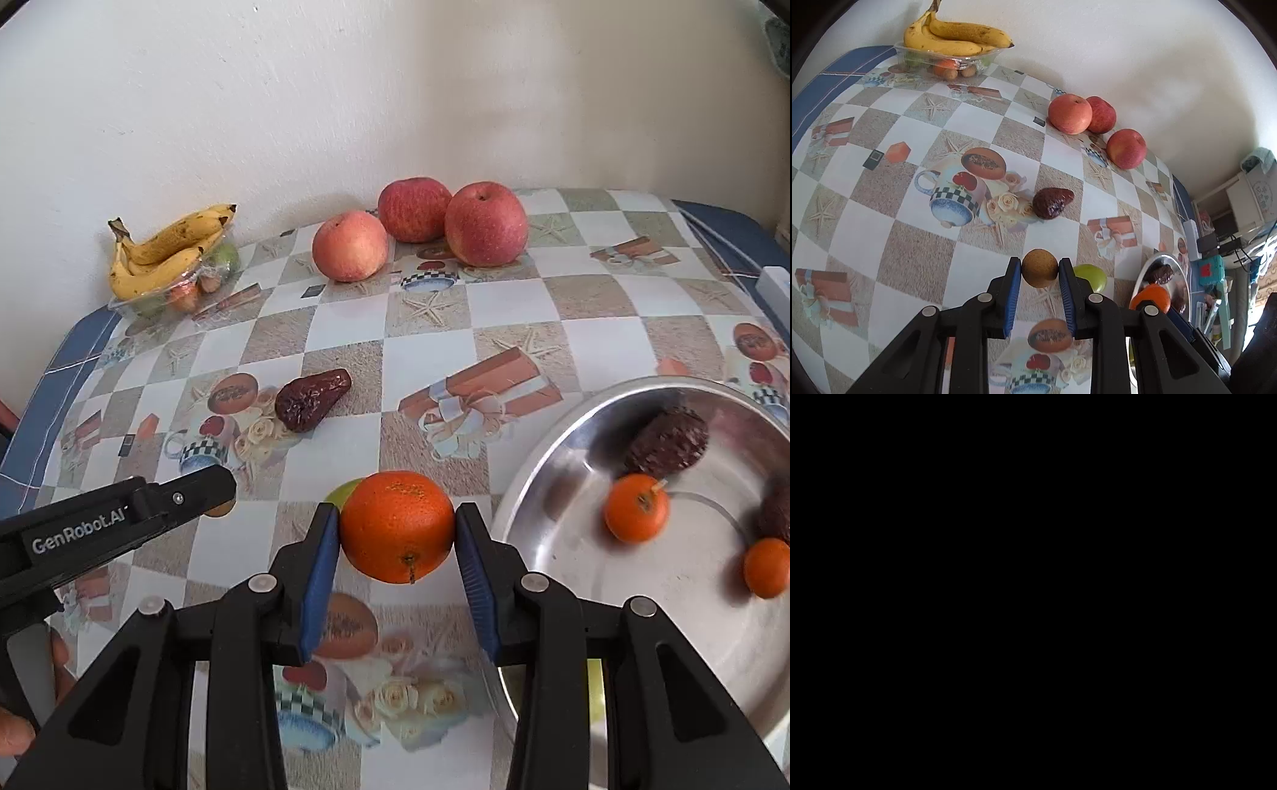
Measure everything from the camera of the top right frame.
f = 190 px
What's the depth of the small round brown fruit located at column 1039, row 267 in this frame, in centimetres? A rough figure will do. 12
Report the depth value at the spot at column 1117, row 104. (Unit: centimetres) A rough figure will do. 37
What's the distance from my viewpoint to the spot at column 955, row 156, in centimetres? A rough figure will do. 19
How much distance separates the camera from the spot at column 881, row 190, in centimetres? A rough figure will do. 14
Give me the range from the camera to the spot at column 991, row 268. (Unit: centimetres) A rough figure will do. 17
